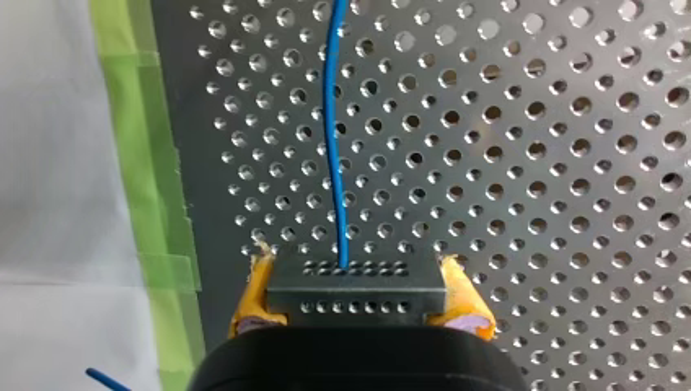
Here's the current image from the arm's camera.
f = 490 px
(1) When you look at this picture and think about how far things are from the camera, which would you say is nearer, the perforated metal table at pixel [528, 163] or the spot at [132, 258]?
Solution: perforated metal table at pixel [528, 163]
(2) When you look at this picture and think about how far things are from the camera, which would you say is nearer, the spot at [87, 349] or the spot at [364, 129]?
Solution: spot at [364, 129]
(3) When you look at this picture and think about how far things are from the camera, which would you say is nearer, the dark grey connector block at pixel [359, 297] or the spot at [36, 15]?
Solution: dark grey connector block at pixel [359, 297]
(4) When you look at this picture and think about how far things are from the camera, which would you say is nearer, the spot at [2, 219] or the spot at [103, 180]?
Solution: spot at [103, 180]
(5) What depth does the camera see the spot at [90, 354] at, in inches? Just the number.
Solution: 14.9
(6) How far does the perforated metal table at pixel [528, 163] sit from the dark grey connector block at pixel [359, 297], in inches? Just the number.
Solution: 6.7
